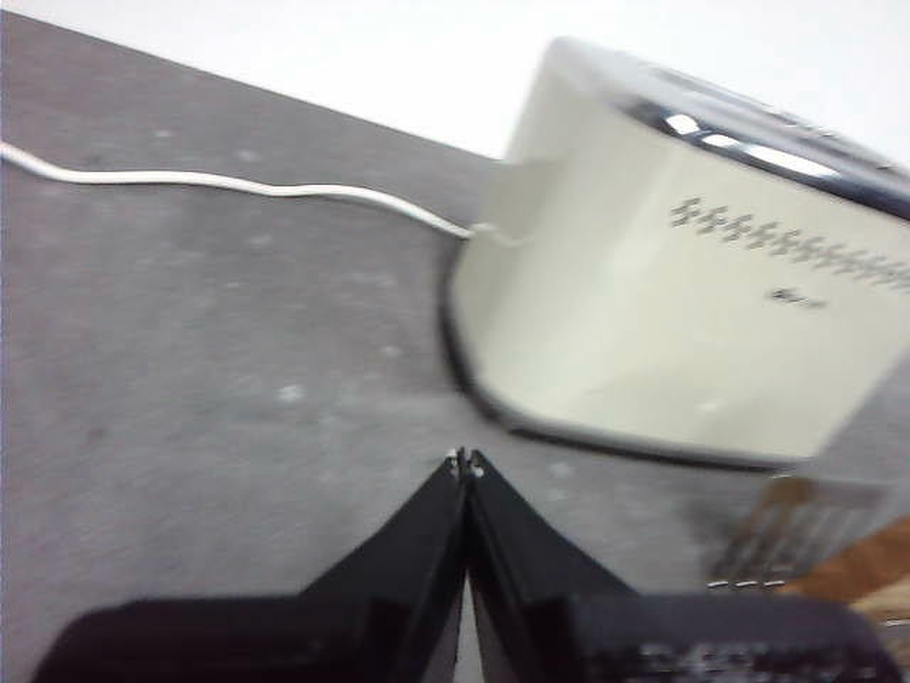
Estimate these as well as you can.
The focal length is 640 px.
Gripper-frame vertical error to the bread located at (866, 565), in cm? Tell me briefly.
It's 9.3 cm down in the gripper's frame.
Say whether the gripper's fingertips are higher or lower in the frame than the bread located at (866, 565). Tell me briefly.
In the frame, the gripper's fingertips appear higher than the bread located at (866, 565).
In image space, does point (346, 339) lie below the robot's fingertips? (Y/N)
N.
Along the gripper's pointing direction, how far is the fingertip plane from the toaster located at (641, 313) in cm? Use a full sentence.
Along the gripper's pointing direction, the toaster located at (641, 313) lies ahead of the fingertips by 16.7 cm.
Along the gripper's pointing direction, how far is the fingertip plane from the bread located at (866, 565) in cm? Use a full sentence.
Along the gripper's pointing direction, the bread located at (866, 565) lies ahead of the fingertips by 8.5 cm.
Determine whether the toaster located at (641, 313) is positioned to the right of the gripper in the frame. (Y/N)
Y
